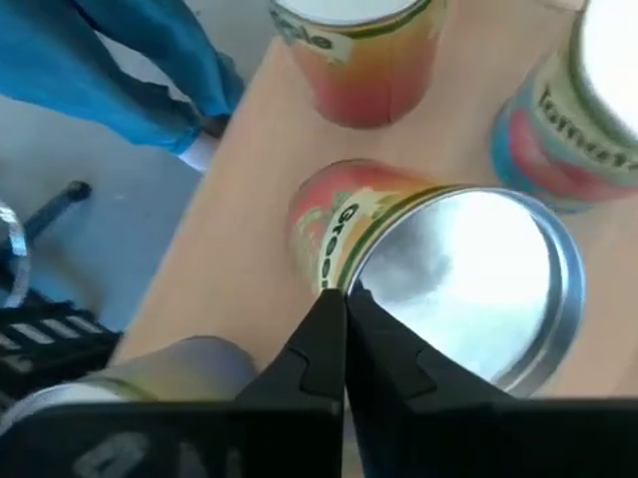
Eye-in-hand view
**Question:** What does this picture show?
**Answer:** A close-up view from above of several labelled cans on a light brown surface, with dark gripper fingers at the bottom and a person's blue-clad legs in the upper left.

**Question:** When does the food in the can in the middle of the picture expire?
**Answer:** I can't tell its expiry date from this photo.

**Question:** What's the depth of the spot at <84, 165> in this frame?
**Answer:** About 53.3in from the camera.

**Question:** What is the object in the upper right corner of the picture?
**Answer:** It is a can with a colourful label.

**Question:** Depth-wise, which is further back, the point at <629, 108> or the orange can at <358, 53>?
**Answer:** The orange can is more distant.

